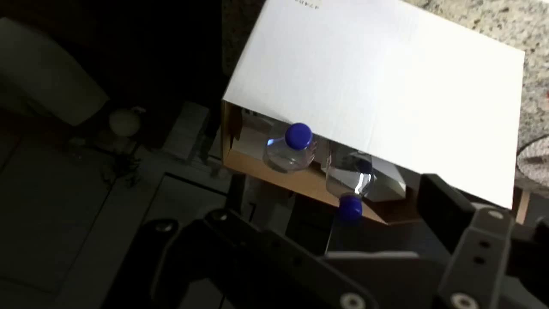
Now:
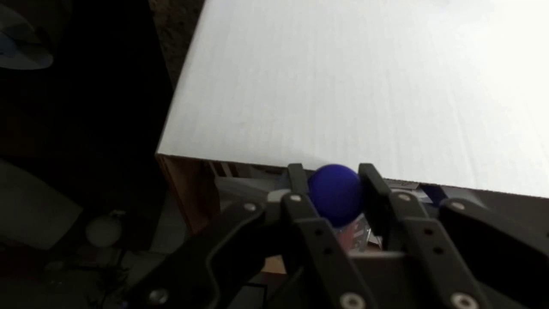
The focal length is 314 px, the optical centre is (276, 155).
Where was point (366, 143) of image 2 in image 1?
[322, 117]
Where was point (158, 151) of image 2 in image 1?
[223, 98]
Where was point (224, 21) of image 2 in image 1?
[269, 28]
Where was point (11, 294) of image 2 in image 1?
[37, 156]
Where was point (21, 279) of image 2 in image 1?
[47, 145]
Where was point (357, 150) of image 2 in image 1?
[317, 120]
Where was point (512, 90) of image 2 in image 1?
[415, 107]
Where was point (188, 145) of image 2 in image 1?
[238, 98]
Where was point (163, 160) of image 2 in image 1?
[224, 101]
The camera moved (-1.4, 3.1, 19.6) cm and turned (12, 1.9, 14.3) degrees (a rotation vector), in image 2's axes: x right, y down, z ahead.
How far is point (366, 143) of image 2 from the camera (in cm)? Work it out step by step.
Same point in image 1: (322, 117)
Lens distortion: small
Corrected for the turn = (322, 117) rotated by (-12, -1.9, -14.3) degrees = (309, 174)
Disparity in x = 309 - 366 = -57 px
Pixels from centre = 309 - 276 = 33 px
Depth = (focal length * move right - pixels from centre * move ahead) / disparity = (314 * (-1.4) - 33 * 19.6) / (-57) = (-439.6 - 646.8) / (-57) = -1086.4 / (-57) = 19.1 cm
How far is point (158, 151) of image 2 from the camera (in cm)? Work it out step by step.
Same point in image 1: (223, 98)
Lens distortion: small
Corrected for the turn = (223, 98) rotated by (-12, -1.9, -14.3) degrees = (209, 180)
Disparity in x = 209 - 158 = 51 px
Pixels from centre = 209 - 276 = -67 px
Depth = (focal length * move right - pixels from centre * move ahead) / disparity = (314 * (-1.4) - (-67) * 19.6) / 51 = (-439.6 - (-1313.2)) / 51 = 873.6 / 51 = 17.1 cm
